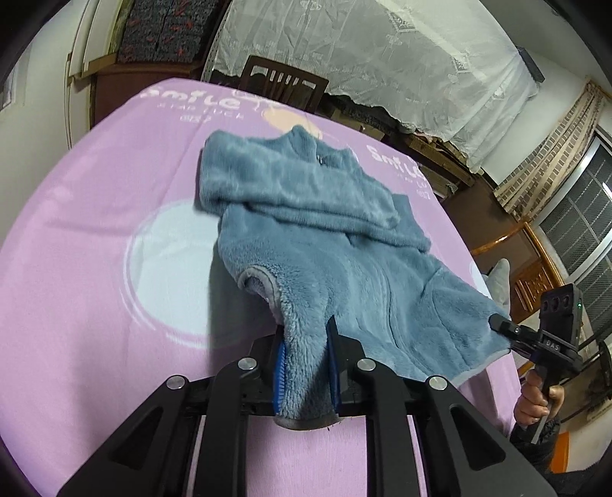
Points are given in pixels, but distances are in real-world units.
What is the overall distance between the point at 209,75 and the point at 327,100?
0.639 metres

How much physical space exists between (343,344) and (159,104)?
51.9 centimetres

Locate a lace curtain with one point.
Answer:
(383, 57)

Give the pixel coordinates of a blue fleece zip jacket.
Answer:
(344,245)

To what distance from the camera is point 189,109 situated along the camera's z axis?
0.351m

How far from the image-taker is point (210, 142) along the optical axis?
0.259 meters

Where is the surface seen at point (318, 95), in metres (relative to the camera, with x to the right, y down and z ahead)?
(0.047, -0.670, 0.795)

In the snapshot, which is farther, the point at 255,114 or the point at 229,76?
the point at 229,76

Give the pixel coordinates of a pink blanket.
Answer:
(96,268)

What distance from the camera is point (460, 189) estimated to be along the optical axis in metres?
1.476

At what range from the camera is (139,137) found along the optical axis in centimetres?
25.1

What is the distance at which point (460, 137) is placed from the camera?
1106mm

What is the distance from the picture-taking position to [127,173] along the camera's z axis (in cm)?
20.7

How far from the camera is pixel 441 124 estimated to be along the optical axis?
3.484 feet

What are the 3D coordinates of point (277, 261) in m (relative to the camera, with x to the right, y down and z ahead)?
(-0.017, 0.001, 0.141)

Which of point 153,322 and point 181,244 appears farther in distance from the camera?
point 181,244

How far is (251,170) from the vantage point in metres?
0.249

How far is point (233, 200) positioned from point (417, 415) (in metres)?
0.230

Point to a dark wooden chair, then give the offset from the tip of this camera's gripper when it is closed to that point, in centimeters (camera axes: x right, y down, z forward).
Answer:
[283,84], offset (-9.0, -71.6, 59.9)

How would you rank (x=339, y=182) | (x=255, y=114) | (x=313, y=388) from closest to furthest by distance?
(x=313, y=388) < (x=339, y=182) < (x=255, y=114)

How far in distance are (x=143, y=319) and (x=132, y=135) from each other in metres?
0.294
